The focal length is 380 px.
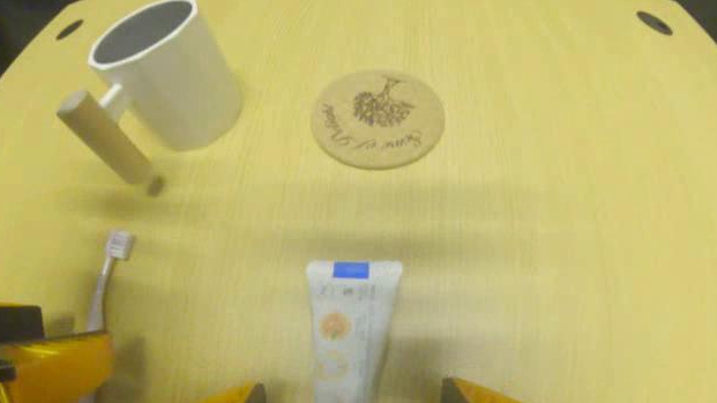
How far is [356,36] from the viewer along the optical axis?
0.309 meters

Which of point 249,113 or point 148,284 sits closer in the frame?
point 148,284

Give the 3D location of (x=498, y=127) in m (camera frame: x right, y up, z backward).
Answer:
(0.096, 0.059, -0.239)

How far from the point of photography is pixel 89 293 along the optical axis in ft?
0.636

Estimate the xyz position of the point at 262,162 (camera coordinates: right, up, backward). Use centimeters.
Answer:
(-6.1, 2.9, -22.8)

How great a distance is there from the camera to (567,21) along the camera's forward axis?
311 millimetres

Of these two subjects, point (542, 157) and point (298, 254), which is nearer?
point (298, 254)

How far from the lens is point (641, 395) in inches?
5.57

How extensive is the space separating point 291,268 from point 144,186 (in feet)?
0.425

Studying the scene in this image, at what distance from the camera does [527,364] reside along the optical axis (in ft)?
0.529

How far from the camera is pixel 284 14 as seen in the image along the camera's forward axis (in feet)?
1.125

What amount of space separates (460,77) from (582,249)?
0.560 ft

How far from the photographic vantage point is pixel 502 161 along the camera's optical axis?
224 mm

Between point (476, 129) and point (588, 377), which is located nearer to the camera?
point (588, 377)

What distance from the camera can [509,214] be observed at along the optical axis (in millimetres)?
205

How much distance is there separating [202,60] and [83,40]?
43.0 centimetres

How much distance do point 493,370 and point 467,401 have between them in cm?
5.1

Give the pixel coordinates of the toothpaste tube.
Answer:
[344,373]
